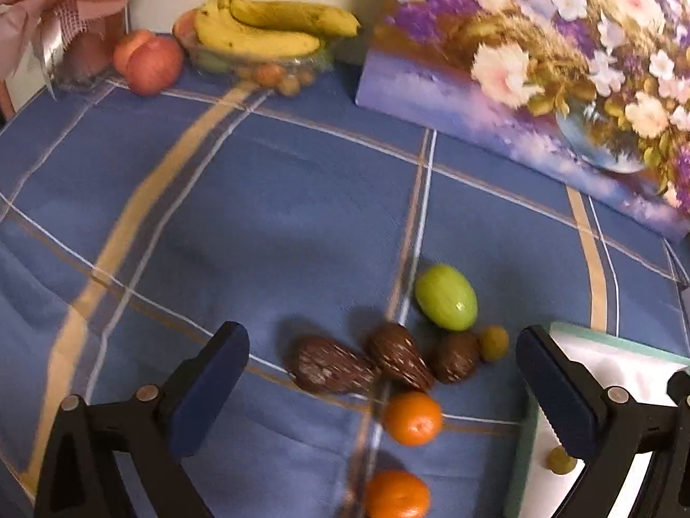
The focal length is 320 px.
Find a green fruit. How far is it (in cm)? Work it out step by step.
Location: (446, 297)
Endpoints: (428, 317), (466, 280)
Span in the image = √((466 - 428)² + (317 - 280)²) = 53 px
Actual span ≈ 3.7 cm
Depth = focal length · actual span / span in the image = 320 · 3.7 / 53 = 22.3 cm
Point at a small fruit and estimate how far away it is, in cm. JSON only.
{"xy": [396, 495], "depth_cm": 13.2}
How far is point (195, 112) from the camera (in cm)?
28.8
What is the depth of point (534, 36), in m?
0.263
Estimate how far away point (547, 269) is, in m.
0.274
